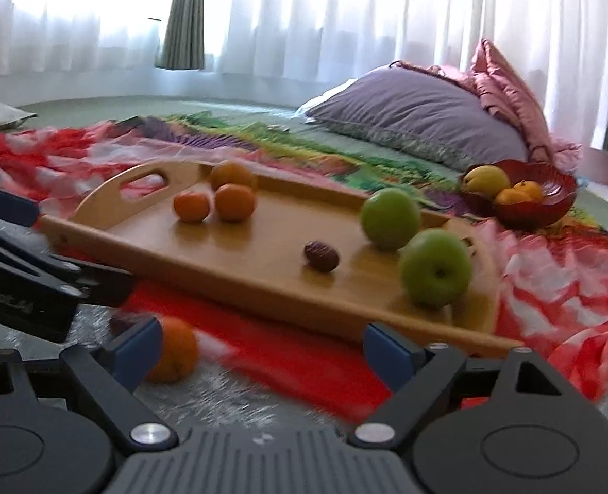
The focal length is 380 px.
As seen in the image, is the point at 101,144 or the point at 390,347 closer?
the point at 390,347

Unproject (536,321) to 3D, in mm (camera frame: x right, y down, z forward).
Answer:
(193, 62, 272)

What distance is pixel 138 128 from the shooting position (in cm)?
65.1

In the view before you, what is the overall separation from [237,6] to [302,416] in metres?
1.936

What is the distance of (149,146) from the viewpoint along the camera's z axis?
599 millimetres

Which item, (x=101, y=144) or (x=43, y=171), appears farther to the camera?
(x=101, y=144)

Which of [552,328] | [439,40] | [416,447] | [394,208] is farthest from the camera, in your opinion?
[439,40]

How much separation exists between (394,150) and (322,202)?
612 mm

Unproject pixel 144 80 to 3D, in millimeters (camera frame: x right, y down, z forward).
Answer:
(-772, -820, 1647)

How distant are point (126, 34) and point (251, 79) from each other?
65.6cm

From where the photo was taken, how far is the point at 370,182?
0.589 m

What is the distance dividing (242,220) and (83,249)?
0.152 meters

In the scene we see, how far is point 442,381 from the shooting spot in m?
0.076

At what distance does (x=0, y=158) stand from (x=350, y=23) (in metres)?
1.572

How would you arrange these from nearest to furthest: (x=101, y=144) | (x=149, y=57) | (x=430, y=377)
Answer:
(x=430, y=377), (x=101, y=144), (x=149, y=57)

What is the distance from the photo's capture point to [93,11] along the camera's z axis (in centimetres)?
115.5

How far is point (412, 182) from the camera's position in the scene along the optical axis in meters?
0.599

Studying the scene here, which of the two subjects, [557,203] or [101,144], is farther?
[101,144]

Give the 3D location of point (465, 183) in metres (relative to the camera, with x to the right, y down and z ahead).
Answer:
(0.267, -0.101, 0.586)

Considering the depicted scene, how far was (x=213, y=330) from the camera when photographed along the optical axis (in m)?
0.226

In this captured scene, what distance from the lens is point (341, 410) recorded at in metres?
0.182

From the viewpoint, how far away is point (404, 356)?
10.3 cm

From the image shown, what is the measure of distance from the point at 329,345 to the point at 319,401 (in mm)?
49
